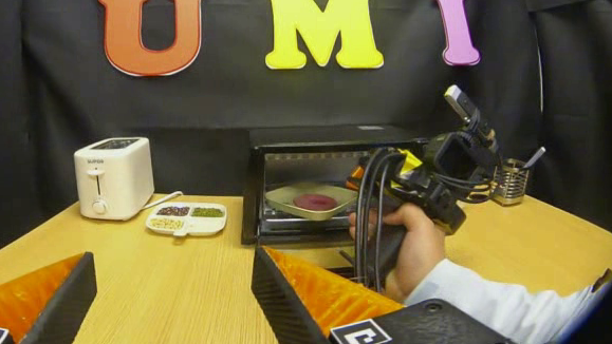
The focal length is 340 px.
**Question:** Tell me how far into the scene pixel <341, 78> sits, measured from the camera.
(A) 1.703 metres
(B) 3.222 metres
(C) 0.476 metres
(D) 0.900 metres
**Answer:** (D)

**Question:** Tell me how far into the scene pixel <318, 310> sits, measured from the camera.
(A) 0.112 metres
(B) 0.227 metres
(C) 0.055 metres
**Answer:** (A)

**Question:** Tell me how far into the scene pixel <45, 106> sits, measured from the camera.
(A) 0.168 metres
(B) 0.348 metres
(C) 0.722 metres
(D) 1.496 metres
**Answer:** (C)

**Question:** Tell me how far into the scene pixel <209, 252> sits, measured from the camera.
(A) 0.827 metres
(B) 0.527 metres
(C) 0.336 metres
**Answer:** (B)

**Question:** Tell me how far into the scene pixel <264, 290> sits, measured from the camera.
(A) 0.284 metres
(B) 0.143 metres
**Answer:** (B)

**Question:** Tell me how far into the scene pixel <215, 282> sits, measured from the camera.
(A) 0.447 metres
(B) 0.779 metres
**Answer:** (A)

